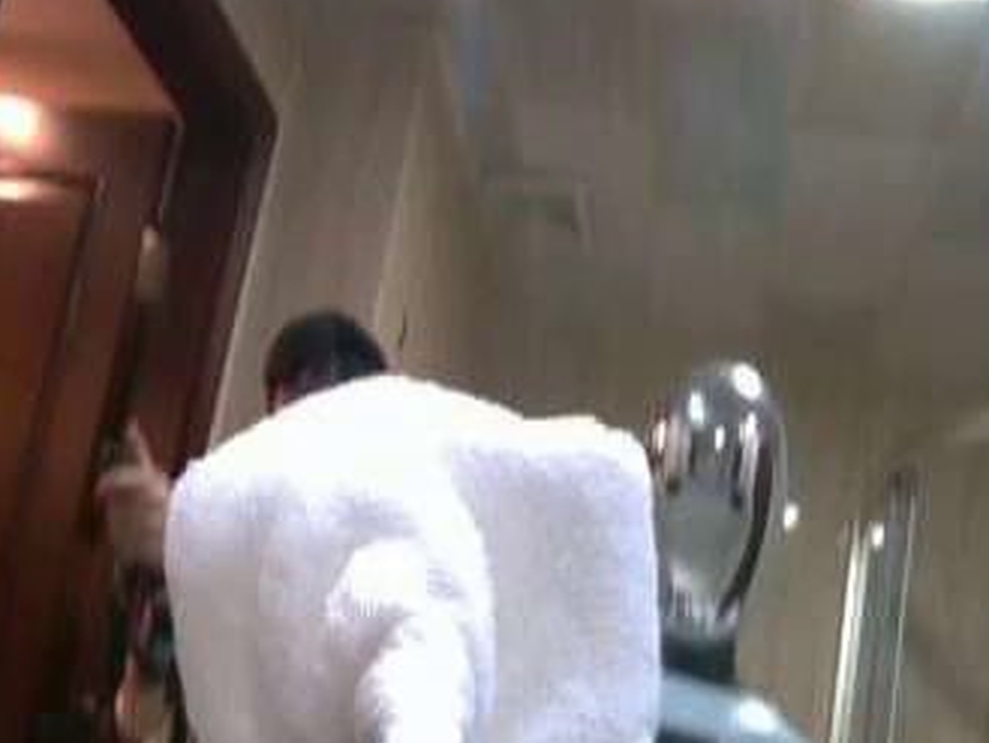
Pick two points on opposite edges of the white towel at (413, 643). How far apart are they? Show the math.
Real size ≈ 10.5 cm
Opposite edges: (179, 653), (654, 633)
Apparent size = √((654 - 179)² + (653 - 633)²) = 475 px
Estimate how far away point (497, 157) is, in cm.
226.2
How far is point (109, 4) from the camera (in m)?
1.70
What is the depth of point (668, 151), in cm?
208.6
